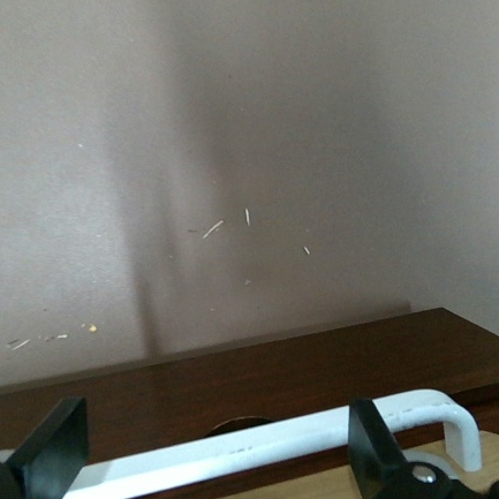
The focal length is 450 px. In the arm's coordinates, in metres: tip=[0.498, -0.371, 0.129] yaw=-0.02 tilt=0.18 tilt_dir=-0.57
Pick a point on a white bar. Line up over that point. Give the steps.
White bar: pixel (163, 469)
Spot straight below the gripper: (199, 298)
Gap right in the picture: about -0.020 m
Gap up in the picture: about -0.009 m
Picture right, in the arm's axes = (cos(yaw), sin(yaw)) = (cos(-0.02), sin(-0.02)) = (1.000, -0.020)
Picture up, in the arm's axes = (-sin(yaw), cos(yaw)) = (0.020, 1.000)
Move = gap right * picture right + gap up * picture up = -0.020 * (1.000, -0.020) + (-0.009) * (0.020, 1.000) = (-0.020, -0.009) m
New position = tip + move = (0.498, -0.371) + (-0.020, -0.009) = (0.478, -0.380) m
Distance to move = sqrt((-0.020)^2 + (-0.009)^2) = 0.022 m
Already lined up (within 0.02 m)? 0.022 >= 0.02, so no
